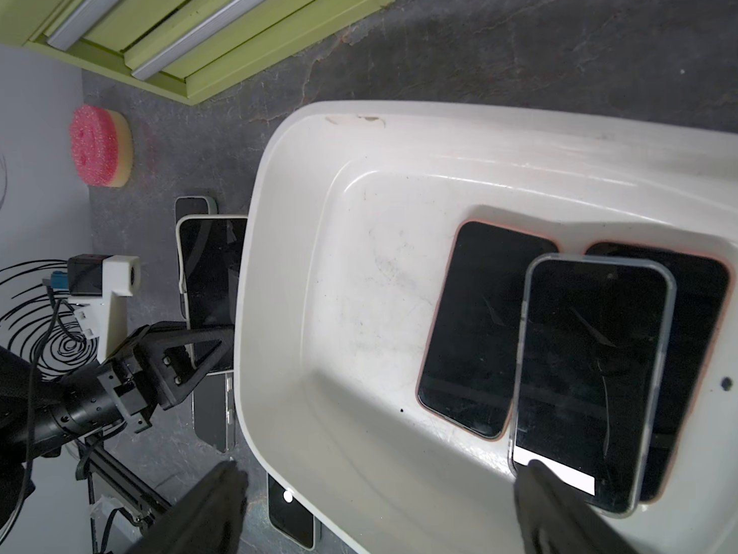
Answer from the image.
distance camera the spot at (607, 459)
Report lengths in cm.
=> About 20.5 centimetres
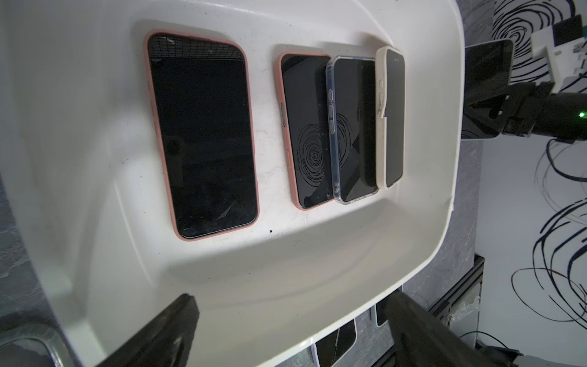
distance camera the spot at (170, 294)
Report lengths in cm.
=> About 17.8 centimetres
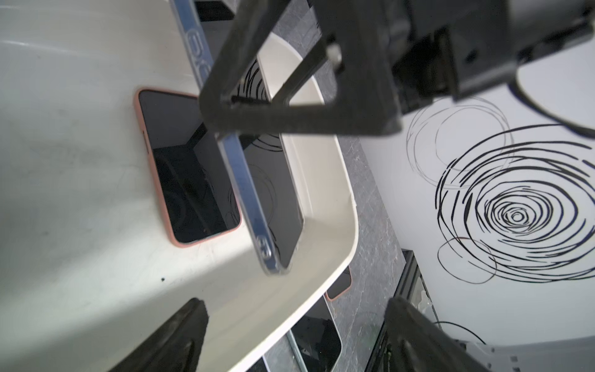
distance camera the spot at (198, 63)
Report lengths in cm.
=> About 8.9 centimetres
